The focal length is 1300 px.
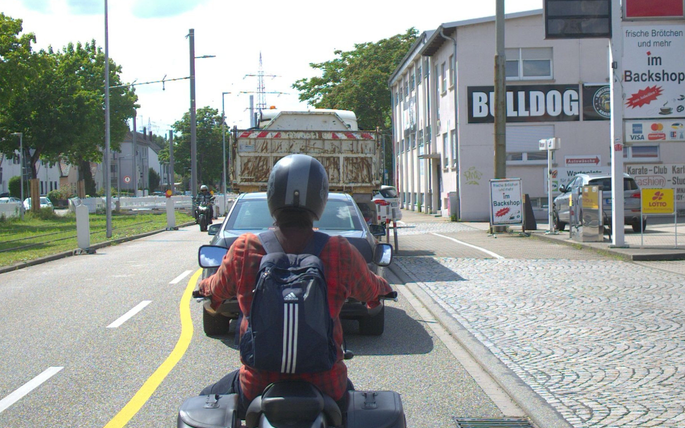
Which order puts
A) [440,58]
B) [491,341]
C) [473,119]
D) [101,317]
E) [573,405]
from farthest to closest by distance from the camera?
1. [440,58]
2. [473,119]
3. [101,317]
4. [491,341]
5. [573,405]

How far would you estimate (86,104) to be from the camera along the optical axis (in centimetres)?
7380

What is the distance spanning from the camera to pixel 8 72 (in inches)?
2340

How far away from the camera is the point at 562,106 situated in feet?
163

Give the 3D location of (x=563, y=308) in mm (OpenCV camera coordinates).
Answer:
(2612, 1108, 15378)

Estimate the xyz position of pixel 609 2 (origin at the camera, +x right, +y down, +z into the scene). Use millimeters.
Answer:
(5229, -4107, 25492)

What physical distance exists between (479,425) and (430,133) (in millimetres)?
59883

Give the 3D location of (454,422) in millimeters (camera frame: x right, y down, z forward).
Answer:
(741, 1374, 8630)

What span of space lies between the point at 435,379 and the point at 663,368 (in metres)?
1.81

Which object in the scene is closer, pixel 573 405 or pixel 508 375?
pixel 573 405

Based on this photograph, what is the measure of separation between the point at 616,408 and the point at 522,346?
3377 millimetres

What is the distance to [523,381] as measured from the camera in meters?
10.2

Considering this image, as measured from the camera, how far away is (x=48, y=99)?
7305 cm

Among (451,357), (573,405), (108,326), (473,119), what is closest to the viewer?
(573,405)

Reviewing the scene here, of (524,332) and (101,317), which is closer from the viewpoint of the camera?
(524,332)

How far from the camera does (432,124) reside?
66.8 metres

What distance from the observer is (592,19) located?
25500 millimetres

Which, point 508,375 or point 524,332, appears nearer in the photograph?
point 508,375

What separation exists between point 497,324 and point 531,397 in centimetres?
466

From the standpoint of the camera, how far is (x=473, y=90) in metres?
49.5

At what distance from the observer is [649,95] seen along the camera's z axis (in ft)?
84.0

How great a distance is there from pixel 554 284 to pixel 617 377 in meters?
8.91

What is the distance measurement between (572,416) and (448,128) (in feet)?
168
